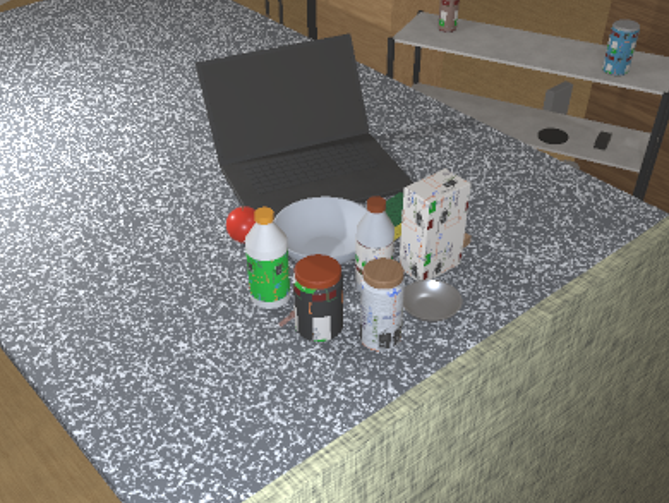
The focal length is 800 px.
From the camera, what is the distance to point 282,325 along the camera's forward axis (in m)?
1.299

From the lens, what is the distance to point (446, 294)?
53.16 inches

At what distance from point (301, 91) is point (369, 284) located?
2.219 ft

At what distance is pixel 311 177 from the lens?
64.54 inches

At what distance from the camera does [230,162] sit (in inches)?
66.38

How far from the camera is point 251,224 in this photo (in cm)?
145.0

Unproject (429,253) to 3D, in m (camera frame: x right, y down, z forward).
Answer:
(0.160, 0.004, 1.356)

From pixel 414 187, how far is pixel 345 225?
0.217 metres

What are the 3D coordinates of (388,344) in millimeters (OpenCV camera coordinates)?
(85, 145, 1245)

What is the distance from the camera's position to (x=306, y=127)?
1.735 meters

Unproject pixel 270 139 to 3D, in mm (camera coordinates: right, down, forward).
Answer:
(-136, -233, 1710)

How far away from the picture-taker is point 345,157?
170.1 cm

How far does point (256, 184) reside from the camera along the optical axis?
1.621 meters

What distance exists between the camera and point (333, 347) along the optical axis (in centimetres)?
126.7
